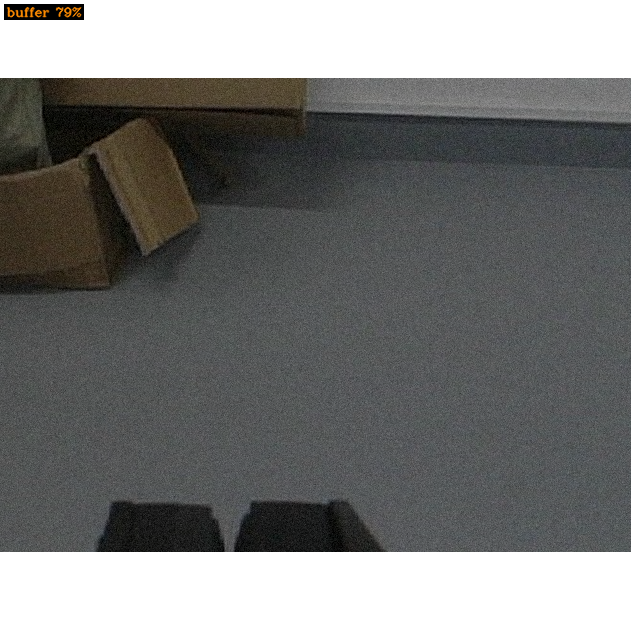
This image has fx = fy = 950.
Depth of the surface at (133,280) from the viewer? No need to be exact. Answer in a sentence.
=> The surface at (133,280) appears at a camera distance of 175 cm.
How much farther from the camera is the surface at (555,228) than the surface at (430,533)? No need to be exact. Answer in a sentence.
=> How much farther the surface at (555,228) is than the surface at (430,533) from the camera: 64 cm.
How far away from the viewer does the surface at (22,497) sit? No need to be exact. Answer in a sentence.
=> The distance from the camera to the surface at (22,497) comes out to 131 cm.
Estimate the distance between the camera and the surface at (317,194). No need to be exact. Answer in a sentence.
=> The camera is separated from the surface at (317,194) by 202 cm.
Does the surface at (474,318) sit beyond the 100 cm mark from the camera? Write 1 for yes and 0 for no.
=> 1
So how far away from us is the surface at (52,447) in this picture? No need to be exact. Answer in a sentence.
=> Seen from the camera, the surface at (52,447) lies at a depth of 139 cm.
